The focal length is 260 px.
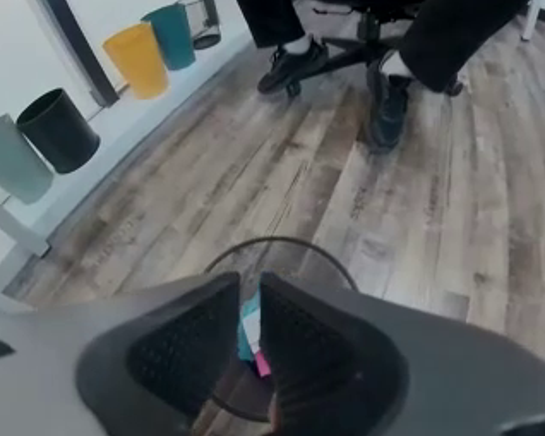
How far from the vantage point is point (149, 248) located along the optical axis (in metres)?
0.706

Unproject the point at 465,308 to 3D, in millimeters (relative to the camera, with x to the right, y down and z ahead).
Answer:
(413, 214, 507)

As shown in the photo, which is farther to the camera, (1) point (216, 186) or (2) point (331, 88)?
(2) point (331, 88)

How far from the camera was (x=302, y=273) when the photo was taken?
61.7 centimetres

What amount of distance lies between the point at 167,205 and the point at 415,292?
2.322ft

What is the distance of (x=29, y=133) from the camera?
0.638m

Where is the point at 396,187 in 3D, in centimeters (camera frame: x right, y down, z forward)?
(34.2, -7.1, 68.1)

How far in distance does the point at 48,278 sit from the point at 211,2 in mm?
1663

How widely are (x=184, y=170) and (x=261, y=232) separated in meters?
0.368

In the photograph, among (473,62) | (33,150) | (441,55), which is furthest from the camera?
(473,62)

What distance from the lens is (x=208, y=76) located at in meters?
1.140

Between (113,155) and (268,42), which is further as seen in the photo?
(113,155)

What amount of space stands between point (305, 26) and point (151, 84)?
1015 mm

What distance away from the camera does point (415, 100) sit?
836 millimetres

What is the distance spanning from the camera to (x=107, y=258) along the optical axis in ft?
2.309

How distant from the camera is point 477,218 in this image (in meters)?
0.593

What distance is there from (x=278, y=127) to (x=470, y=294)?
742 millimetres

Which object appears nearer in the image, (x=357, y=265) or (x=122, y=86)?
(x=357, y=265)

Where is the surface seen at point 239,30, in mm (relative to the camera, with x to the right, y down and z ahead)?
(-188, -1083, 1236)

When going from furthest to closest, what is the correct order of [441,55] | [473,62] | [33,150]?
[473,62], [33,150], [441,55]

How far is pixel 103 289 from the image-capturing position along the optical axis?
2.152 feet

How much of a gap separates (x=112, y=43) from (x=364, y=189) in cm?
110.5

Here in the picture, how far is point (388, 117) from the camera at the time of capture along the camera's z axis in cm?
63.7
